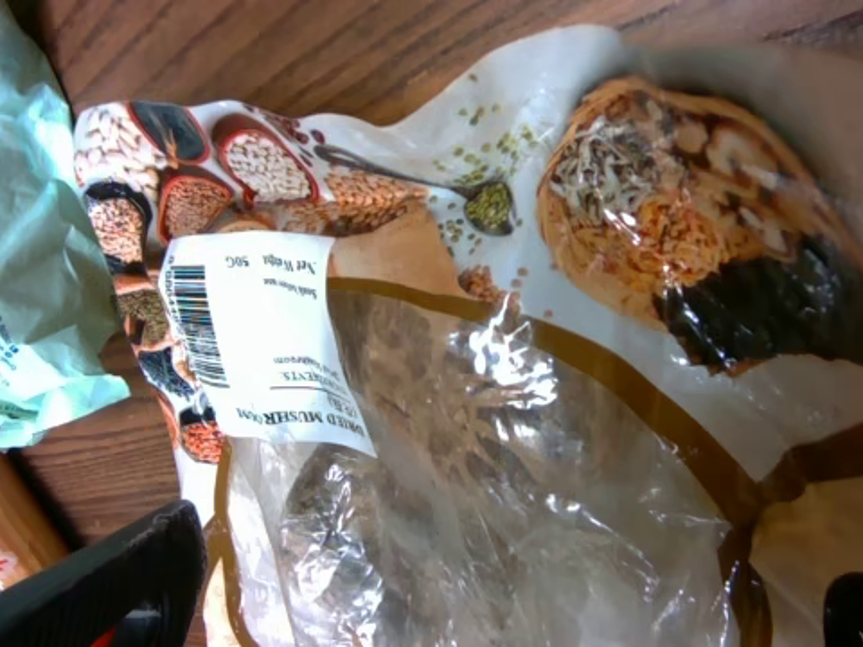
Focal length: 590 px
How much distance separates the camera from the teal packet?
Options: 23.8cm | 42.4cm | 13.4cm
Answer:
13.4cm
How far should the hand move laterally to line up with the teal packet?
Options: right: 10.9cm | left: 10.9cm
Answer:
left: 10.9cm
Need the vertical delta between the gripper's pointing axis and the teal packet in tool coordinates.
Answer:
Up: 1.6cm
